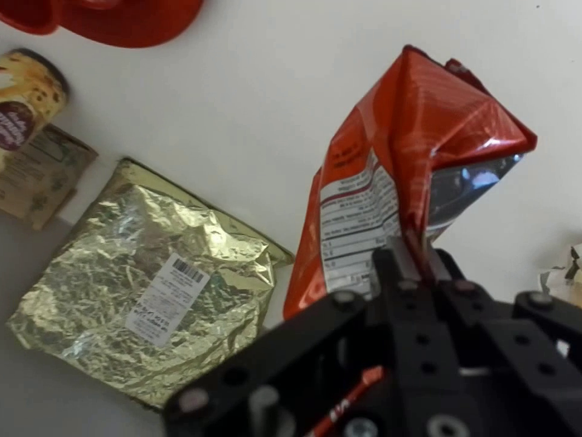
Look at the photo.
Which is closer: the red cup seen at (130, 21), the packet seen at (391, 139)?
packet
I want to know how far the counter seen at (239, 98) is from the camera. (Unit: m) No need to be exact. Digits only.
0.44
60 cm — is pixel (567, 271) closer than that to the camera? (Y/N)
Y
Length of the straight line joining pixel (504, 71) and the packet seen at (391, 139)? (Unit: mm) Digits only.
198
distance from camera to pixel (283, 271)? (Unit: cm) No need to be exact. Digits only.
67
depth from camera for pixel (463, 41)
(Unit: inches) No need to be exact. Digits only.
12
